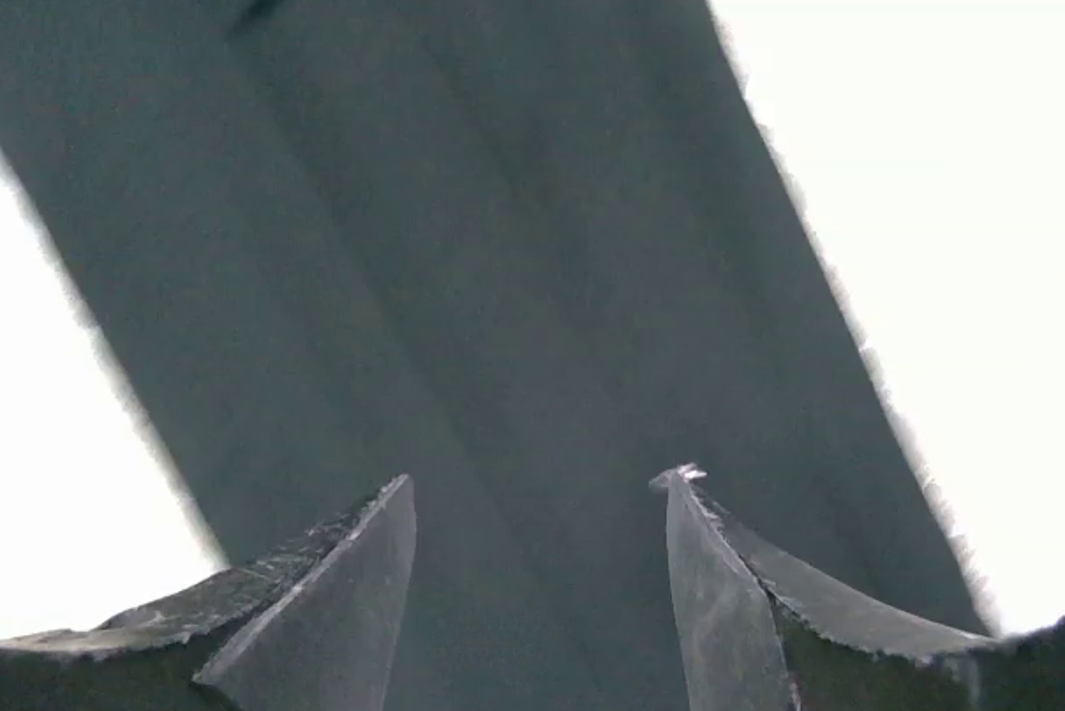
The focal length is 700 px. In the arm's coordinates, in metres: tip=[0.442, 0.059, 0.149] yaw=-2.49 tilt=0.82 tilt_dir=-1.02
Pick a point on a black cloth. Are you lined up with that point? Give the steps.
Black cloth: pixel (471, 240)
Going straight down, the gripper lands at: (517, 434)
Gap right in the image ≈ -0.017 m
Gap up in the image ≈ 0.076 m
Image right, in the arm's axes = (cos(yaw), sin(yaw)) = (cos(-2.49), sin(-2.49)) = (-0.795, -0.606)
Image up, in the arm's axes = (-sin(yaw), cos(yaw)) = (0.606, -0.795)
Move = gap right · image right + gap up · image up = -0.017 · (-0.795, -0.606) + 0.076 · (0.606, -0.795) = (0.060, -0.050) m
Target = tip + move = (0.442, 0.059) + (0.060, -0.050) = (0.502, 0.009) m
Distance to move = √(0.060² + (-0.050)²) = 0.078 m
Lined up (within 0.02 m)? 0.078 ≥ 0.02, so no
